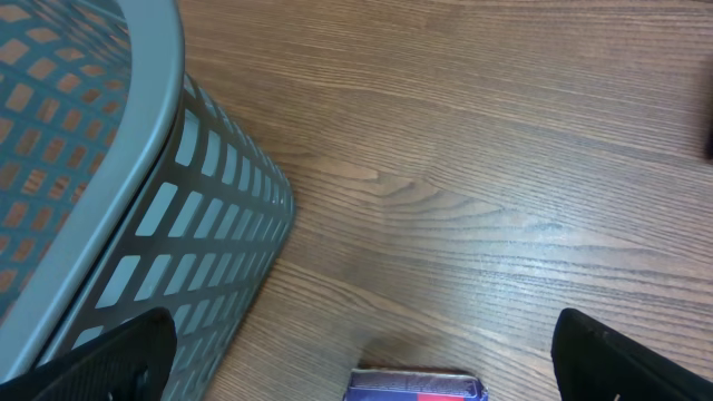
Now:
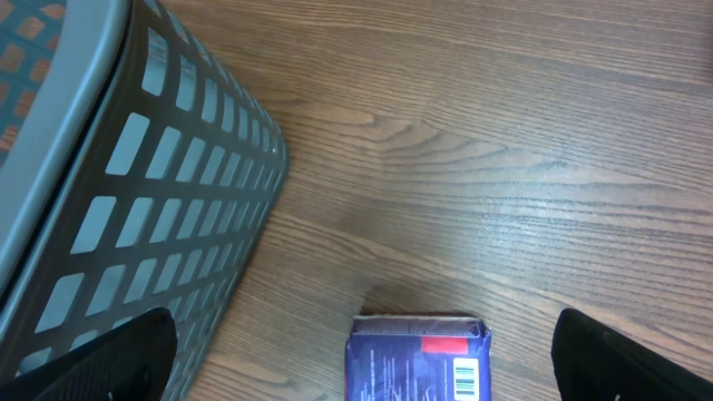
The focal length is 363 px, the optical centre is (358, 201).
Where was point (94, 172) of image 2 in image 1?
[127, 235]
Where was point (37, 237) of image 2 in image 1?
[76, 299]
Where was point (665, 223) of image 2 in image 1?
[657, 288]
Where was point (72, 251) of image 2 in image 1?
[97, 306]
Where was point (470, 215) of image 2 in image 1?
[468, 272]
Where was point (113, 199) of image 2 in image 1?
[137, 258]
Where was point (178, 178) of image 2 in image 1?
[196, 235]
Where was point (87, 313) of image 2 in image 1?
hidden
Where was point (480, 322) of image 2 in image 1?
[477, 381]
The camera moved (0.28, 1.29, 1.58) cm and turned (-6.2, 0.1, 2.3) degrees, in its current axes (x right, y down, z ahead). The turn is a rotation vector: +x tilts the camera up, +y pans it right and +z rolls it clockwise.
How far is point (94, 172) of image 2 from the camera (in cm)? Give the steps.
In image 1: (127, 235)
Lens distortion: small
Without the rotation = (127, 235) rotated by (6.2, -0.1, -2.3) degrees = (128, 205)
Disparity in x = 128 − 94 = 34 px
Pixels from centre = 128 − 358 = -230 px
Depth = (focal length × move right − pixels from centre × move ahead) ÷ disparity = (363 × 0.28 − (-230) × 1.58) ÷ 34 = (101.64 − (-363.4)) ÷ 34 = 465.04 ÷ 34 = 13.7 cm
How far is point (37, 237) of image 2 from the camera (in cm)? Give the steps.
In image 1: (76, 299)
Lens distortion: small
Without the rotation = (76, 299) rotated by (6.2, -0.1, -2.3) degrees = (85, 269)
Disparity in x = 85 − 37 = 48 px
Pixels from centre = 85 − 358 = -273 px
Depth = (focal length × move right − pixels from centre × move ahead) ÷ disparity = (363 × 0.28 − (-273) × 1.58) ÷ 48 = (101.64 − (-431.34)) ÷ 48 = 532.98 ÷ 48 = 11.1 cm
